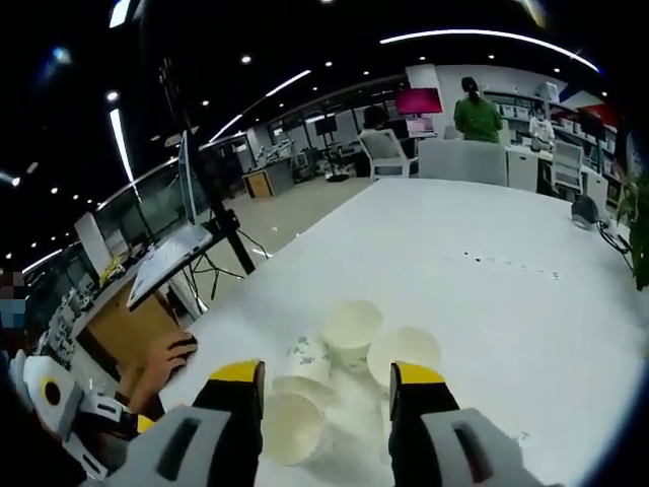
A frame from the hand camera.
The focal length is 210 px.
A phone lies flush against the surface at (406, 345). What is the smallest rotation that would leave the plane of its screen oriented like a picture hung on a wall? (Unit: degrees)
84 deg
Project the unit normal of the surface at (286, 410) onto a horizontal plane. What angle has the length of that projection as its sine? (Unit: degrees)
24 deg
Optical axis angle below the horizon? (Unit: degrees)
28 deg
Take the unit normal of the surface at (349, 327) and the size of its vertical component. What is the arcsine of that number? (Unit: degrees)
89 deg
